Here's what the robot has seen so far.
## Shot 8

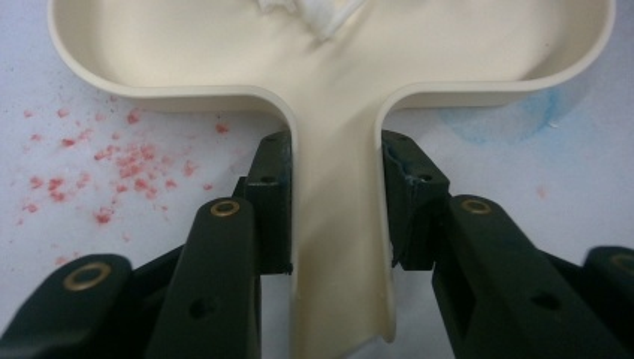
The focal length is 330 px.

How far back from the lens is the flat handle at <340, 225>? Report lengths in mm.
99 millimeters

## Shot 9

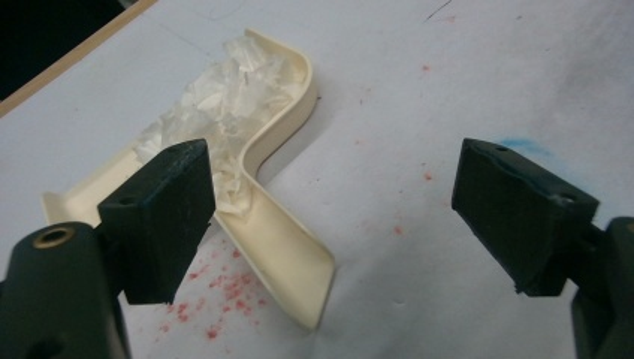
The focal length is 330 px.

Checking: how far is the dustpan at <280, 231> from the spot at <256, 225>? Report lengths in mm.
14 millimeters

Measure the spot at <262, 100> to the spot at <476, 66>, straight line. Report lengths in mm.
117 millimeters

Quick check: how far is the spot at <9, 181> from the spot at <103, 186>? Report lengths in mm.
107 millimeters

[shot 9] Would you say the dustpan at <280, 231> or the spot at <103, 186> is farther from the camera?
the spot at <103, 186>

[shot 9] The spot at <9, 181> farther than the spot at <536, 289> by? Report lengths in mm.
182 millimeters

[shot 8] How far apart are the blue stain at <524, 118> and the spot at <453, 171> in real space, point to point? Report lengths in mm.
32 millimeters

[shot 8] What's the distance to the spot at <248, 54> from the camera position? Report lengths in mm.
108 millimeters

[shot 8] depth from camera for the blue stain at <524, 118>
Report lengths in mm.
114 millimeters

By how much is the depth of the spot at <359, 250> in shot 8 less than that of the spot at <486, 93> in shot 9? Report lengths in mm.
66 millimeters

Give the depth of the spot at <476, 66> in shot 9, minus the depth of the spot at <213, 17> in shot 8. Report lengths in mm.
65 millimeters

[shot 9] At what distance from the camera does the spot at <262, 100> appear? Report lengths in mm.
171 millimeters

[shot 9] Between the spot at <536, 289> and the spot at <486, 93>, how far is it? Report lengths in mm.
121 millimeters

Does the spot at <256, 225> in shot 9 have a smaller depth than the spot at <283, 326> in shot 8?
no

